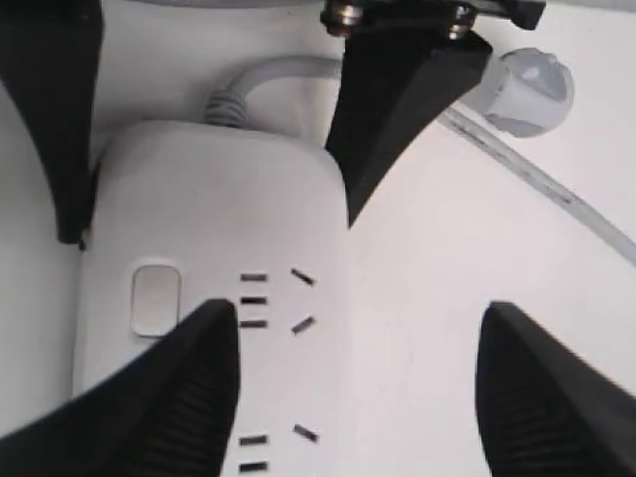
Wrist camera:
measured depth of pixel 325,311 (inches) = 7.4
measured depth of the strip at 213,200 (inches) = 7.1
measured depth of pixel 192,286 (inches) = 6.9
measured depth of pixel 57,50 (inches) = 5.2
